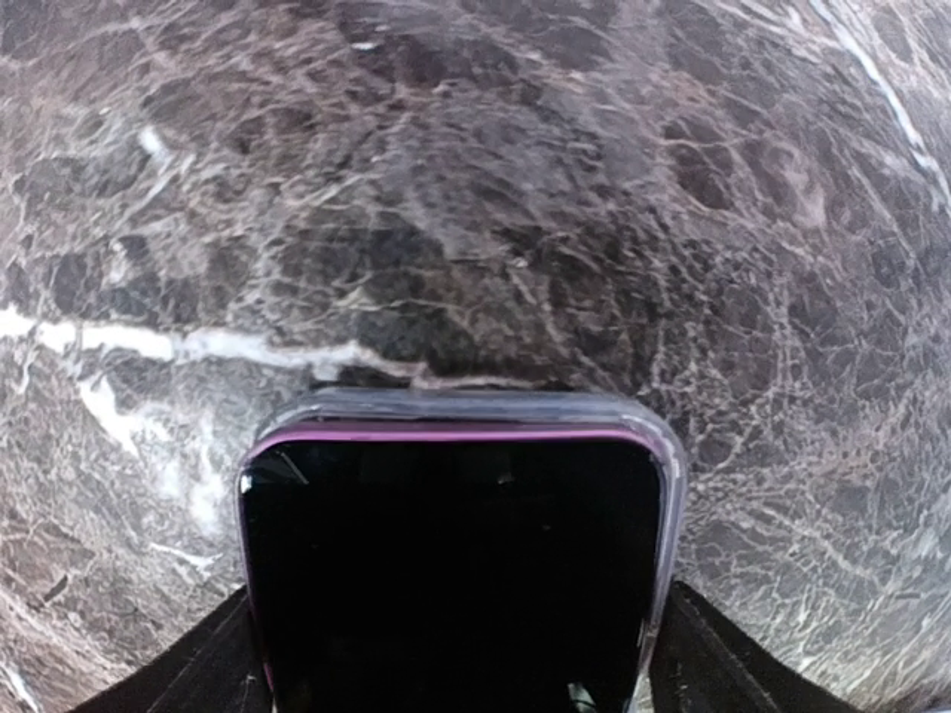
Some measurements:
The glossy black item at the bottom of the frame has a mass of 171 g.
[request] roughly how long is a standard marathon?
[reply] A marathon is about 42.2 km long.
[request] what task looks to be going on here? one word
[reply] Grasping
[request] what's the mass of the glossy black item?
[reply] 171 g
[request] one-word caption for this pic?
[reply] Closeup
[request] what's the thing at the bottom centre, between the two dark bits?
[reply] a phone in a clear case
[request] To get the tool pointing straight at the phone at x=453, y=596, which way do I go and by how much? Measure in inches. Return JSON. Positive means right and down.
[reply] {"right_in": -0.1, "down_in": -0.5}
